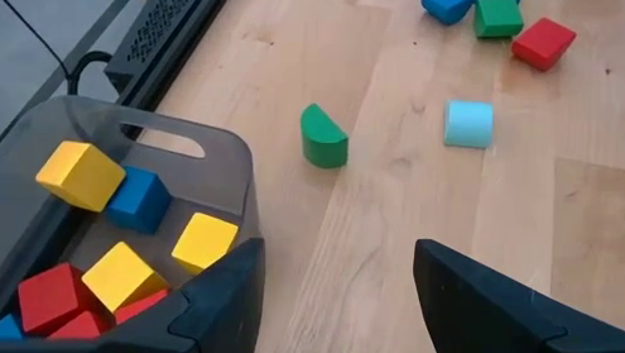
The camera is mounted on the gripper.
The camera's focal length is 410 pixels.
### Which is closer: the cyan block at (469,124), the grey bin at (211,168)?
grey bin

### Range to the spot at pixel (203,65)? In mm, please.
354

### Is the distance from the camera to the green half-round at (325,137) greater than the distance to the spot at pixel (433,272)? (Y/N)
Y

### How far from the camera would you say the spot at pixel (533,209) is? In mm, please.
266

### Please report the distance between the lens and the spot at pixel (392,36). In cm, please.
36.0

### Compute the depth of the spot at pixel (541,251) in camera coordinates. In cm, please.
25.0

